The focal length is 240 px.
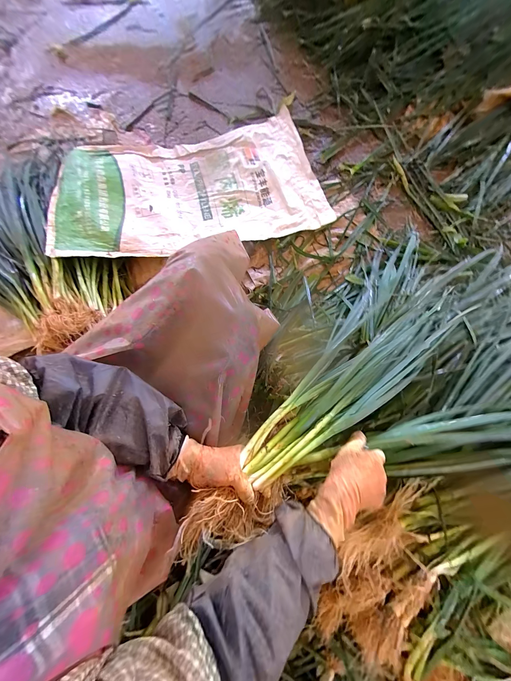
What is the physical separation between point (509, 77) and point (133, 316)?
5.954 ft

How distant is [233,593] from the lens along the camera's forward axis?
243 mm

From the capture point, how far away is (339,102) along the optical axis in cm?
97.9

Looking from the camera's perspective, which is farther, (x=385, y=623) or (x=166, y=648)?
(x=385, y=623)

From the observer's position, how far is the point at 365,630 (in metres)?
0.42

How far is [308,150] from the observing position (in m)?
0.96

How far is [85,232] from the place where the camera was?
715 mm

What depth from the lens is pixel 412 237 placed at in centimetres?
77.2

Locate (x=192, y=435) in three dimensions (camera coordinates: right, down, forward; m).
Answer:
(-0.100, 0.149, 0.374)

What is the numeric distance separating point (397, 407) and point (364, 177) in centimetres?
85.9

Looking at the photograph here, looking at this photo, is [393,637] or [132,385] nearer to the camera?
[132,385]

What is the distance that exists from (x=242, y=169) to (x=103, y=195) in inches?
19.28

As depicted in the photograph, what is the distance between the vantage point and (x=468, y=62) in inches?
38.56

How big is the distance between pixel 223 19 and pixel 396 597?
2.09m

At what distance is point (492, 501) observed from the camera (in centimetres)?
40.6

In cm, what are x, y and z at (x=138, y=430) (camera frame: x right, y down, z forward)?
(-16.2, 12.4, 32.7)

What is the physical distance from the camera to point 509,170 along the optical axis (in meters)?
0.86

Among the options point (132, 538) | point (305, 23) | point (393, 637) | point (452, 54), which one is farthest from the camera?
point (305, 23)

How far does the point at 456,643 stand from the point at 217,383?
55.8 cm

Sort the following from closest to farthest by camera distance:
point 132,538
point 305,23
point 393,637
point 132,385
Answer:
point 132,538, point 132,385, point 393,637, point 305,23

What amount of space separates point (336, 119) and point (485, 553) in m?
1.38

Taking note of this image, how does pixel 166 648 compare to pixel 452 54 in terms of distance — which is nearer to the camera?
pixel 166 648

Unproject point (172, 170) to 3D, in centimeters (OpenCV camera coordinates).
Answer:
(-32.1, -65.7, 91.3)
